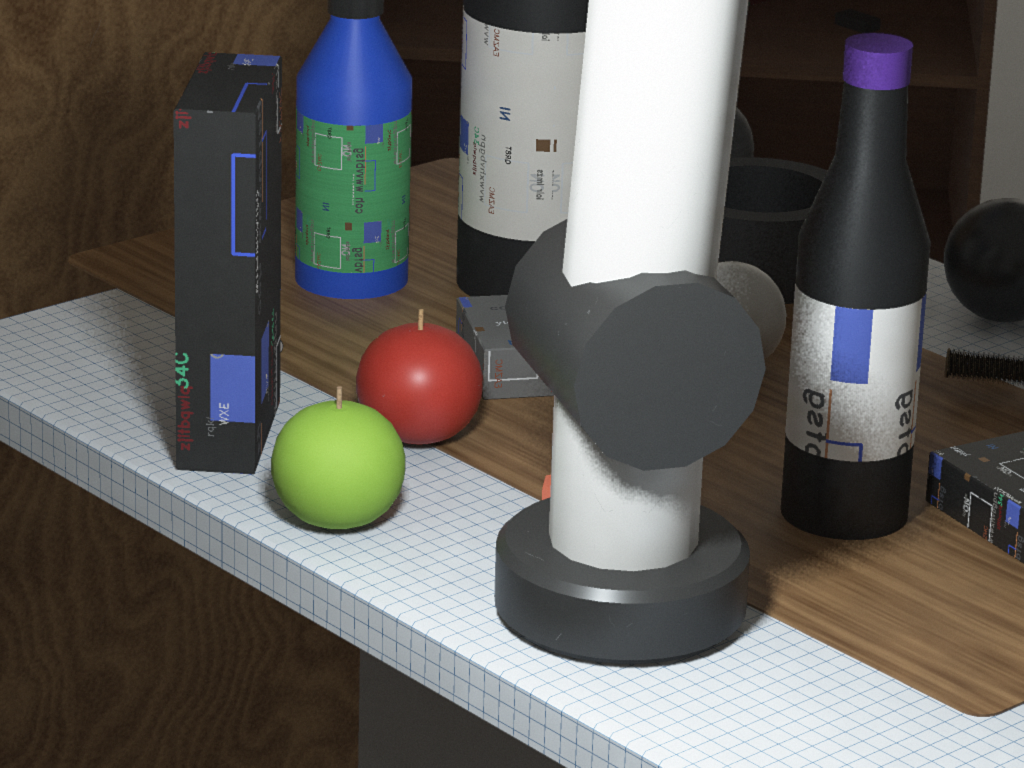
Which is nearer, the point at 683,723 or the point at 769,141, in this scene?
the point at 683,723

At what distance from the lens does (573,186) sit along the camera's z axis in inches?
57.78

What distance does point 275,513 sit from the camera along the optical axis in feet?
5.36

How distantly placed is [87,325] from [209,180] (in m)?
0.25

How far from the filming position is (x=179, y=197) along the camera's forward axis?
162.0 cm

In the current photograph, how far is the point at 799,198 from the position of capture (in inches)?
76.97

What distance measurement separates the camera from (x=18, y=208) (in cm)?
218.2

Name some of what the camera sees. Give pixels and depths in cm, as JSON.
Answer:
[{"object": "box", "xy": [227, 261], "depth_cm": 163.0}]

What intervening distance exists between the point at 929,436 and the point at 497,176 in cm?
27.9

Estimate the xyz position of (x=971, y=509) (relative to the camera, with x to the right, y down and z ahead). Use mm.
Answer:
(214, 59, 1632)

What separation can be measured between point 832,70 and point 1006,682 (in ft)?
6.93

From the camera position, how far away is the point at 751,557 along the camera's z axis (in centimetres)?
160.2

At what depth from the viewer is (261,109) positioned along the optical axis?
5.317 feet

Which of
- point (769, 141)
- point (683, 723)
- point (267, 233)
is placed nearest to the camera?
point (683, 723)

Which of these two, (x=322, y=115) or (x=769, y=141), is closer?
(x=322, y=115)

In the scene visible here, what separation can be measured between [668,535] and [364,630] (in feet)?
0.50

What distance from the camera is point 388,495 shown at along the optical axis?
5.257ft

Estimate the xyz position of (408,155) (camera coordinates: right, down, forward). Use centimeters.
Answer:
(-5.5, -12.2, 187.5)
